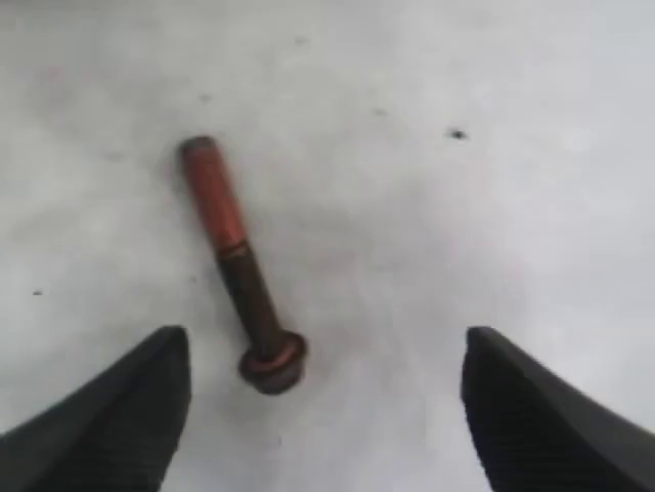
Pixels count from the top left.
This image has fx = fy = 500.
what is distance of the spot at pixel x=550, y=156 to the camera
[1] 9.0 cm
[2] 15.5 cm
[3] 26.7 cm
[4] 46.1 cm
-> [2]
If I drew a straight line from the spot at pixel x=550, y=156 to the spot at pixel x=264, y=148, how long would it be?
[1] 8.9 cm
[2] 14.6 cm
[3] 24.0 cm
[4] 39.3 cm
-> [1]
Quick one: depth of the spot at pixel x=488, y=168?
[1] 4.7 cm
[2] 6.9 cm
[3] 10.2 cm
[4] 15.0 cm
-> [4]
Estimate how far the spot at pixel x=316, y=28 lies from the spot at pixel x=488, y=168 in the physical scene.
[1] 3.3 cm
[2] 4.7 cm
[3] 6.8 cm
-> [3]
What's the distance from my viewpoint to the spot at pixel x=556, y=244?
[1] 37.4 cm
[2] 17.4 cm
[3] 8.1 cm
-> [2]
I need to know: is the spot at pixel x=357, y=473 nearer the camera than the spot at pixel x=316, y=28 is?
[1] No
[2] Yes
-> [1]
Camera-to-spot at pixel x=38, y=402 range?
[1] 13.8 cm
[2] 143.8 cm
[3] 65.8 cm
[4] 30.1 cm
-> [1]
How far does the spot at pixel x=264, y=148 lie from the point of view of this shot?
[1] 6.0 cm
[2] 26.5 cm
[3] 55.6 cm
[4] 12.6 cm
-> [4]
